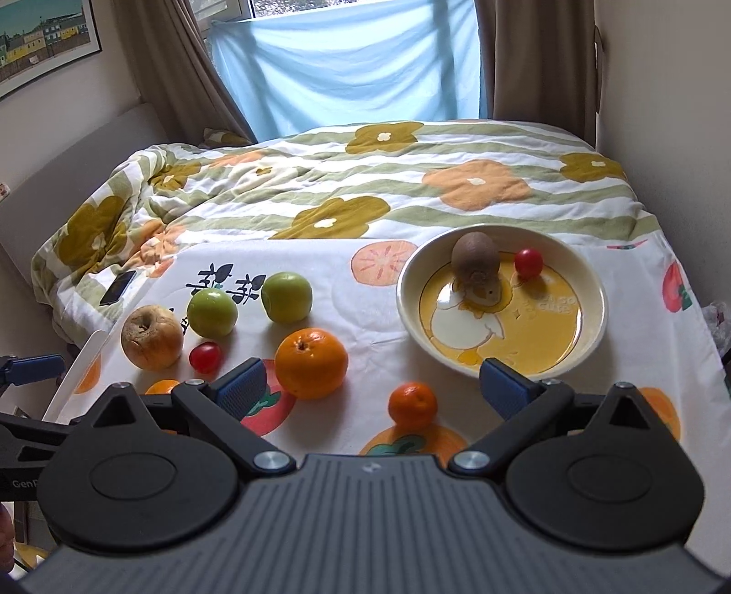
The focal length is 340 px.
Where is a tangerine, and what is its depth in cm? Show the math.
Position in the image: (412, 405)
Edge pixels: (388, 400), (438, 410)
Size in pixels = √((438 − 388)² + (410 − 400)²) = 51 px
Real size ≈ 3.7 cm
Depth = focal length × real size / size in pixels = 340 × 3.7 / 51 = 24.7 cm
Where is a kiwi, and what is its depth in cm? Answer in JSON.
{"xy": [475, 250], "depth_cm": 32.1}
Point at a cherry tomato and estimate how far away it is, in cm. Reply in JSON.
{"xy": [529, 263], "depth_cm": 31.8}
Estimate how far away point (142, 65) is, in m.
1.22
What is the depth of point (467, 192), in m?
0.81
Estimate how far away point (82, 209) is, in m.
0.76
